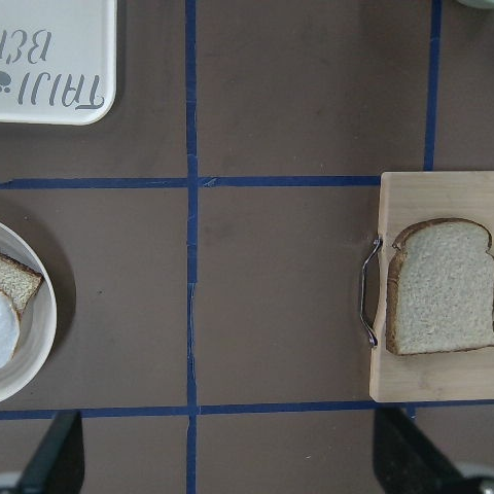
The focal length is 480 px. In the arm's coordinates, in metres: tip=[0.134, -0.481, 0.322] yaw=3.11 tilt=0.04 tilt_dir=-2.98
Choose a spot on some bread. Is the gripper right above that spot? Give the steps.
Bread: pixel (442, 268)
Spot straight below the gripper: (189, 277)
Offset right in the image ≈ 0.247 m
Offset up in the image ≈ 0.009 m
Image right, in the arm's axes = (cos(yaw), sin(yaw)) = (cos(3.11), sin(3.11)) = (-1.000, 0.032)
Image up, in the arm's axes = (-sin(yaw), cos(yaw)) = (-0.032, -1.000)
Move = offset right * image right + offset up * image up = 0.247 * (-1.000, 0.032) + 0.009 * (-0.032, -1.000) = (-0.247, -0.001) m
New position = tip + move = (0.134, -0.481) + (-0.247, -0.001) = (-0.113, -0.482) m
Distance to move = sqrt((-0.247)^2 + (-0.001)^2) = 0.247 m
Lined up (within 0.02 m)? 0.247 >= 0.02, so no
